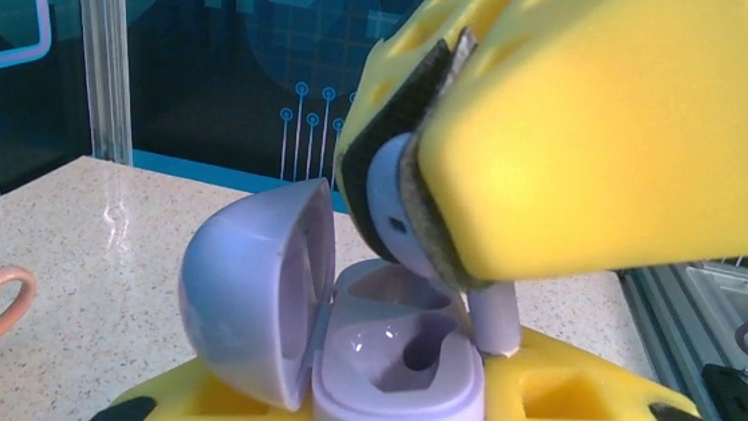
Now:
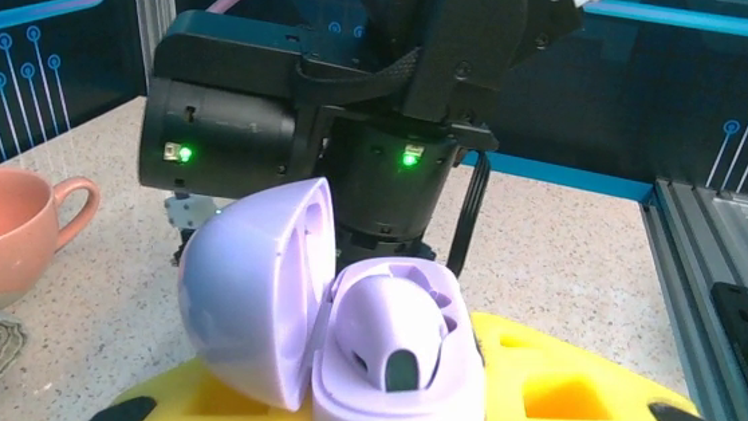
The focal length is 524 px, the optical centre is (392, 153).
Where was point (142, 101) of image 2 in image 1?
[86, 161]
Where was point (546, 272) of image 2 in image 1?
hidden
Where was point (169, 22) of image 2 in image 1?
[121, 76]
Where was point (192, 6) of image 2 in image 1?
[147, 60]
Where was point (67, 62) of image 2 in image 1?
[1, 121]
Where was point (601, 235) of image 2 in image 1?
[585, 312]
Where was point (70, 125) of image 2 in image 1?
[0, 191]
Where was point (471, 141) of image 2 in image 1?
moved
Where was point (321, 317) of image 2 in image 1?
moved
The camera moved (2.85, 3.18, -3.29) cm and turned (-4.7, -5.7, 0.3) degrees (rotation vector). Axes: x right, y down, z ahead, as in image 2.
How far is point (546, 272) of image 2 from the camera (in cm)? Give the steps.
Same point in image 1: hidden, so can't triangulate
Estimated depth ~ 49.2 cm
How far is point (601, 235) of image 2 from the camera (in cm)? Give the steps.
Same point in image 1: (585, 312)
Lens distortion: small
Without the rotation = (585, 312) rotated by (4.7, 5.7, -0.3) degrees = (642, 271)
Disparity in x = 642 - 601 = 41 px
Pixels from centre = 642 - 392 = 250 px
Depth = (focal length * move right - pixels from centre * move ahead) / disparity = (524 * 2.85 - 250 * (-3.29)) / 41 = (1493.4 - (-822.5)) / 41 = 2315.9 / 41 = 56.5 cm
